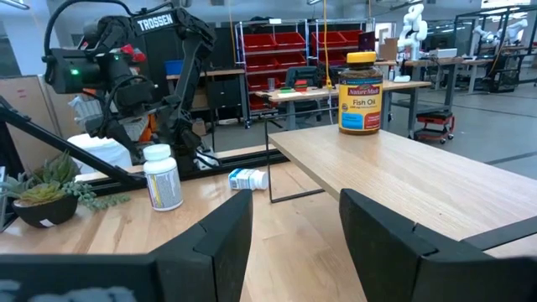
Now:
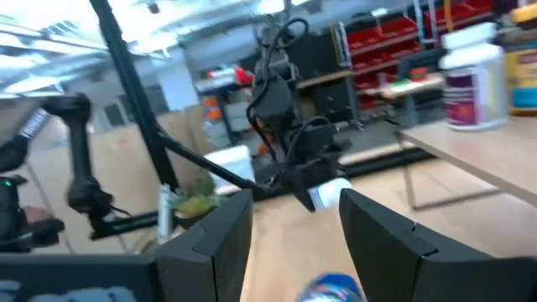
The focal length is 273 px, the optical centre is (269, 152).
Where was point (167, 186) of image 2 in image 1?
[3, 169]
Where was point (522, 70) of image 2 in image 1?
[350, 100]
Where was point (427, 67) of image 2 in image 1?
[308, 80]
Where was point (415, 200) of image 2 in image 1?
[273, 194]
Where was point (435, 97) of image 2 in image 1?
[312, 107]
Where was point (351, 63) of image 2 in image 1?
[245, 62]
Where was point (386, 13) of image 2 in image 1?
[281, 24]
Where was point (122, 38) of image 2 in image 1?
out of view
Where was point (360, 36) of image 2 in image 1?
[256, 39]
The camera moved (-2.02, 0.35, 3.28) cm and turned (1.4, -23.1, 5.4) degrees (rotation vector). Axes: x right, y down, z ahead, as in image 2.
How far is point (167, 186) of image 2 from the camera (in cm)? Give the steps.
Same point in image 1: (3, 169)
Lens distortion: small
Without the rotation = (3, 169) rotated by (-1.4, 23.1, -5.4) degrees = (165, 186)
Disparity in x = 165 - 167 = -2 px, too small to triangulate
Estimated depth: about 69.4 cm
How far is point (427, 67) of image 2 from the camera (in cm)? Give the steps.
Same point in image 1: (308, 80)
Lens distortion: small
Without the rotation = (308, 80) rotated by (-1.4, 23.1, -5.4) degrees = (425, 67)
Disparity in x = 425 - 427 = -2 px, too small to triangulate
Estimated depth: about 263.9 cm
